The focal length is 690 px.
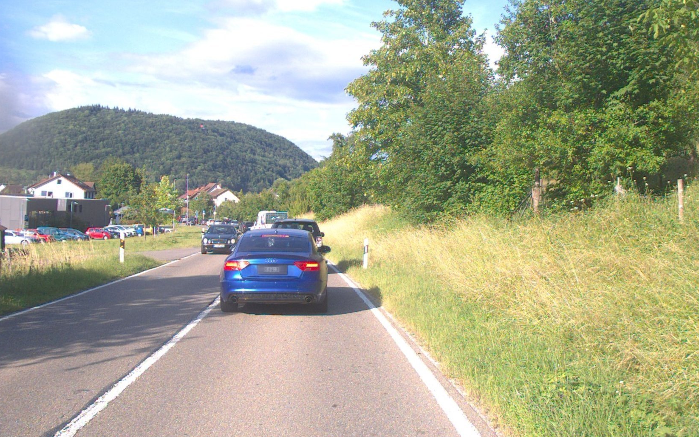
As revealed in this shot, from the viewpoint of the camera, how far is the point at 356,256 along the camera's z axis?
26390mm

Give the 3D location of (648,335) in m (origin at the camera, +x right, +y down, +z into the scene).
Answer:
(3.16, 1.18, 7.24)

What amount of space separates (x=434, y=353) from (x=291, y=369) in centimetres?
180

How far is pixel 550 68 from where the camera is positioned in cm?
2027

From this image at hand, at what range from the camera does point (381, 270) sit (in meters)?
18.6

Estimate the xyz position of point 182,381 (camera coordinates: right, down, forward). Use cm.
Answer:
(-159, 147, 651)

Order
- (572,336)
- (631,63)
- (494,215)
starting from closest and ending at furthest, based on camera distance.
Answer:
(572,336) → (631,63) → (494,215)

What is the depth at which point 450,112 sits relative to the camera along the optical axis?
29.1 meters

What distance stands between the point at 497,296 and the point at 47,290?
866 centimetres

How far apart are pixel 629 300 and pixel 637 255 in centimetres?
170

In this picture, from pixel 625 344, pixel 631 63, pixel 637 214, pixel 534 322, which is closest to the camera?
pixel 625 344

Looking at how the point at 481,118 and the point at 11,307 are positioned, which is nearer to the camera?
the point at 11,307

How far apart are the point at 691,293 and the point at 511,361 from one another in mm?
2856

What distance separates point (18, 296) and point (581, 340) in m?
9.91

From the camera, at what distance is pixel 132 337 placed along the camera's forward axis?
29.7 feet

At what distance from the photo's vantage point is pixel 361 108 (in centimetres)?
3494

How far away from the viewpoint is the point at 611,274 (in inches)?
403

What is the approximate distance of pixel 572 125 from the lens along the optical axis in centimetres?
1773

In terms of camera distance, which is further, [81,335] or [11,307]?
[11,307]

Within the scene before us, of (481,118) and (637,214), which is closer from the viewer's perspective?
(637,214)

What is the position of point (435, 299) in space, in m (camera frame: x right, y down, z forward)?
(1.44, 1.30, 11.48)

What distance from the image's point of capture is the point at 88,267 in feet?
60.1

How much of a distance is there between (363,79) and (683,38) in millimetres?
29733
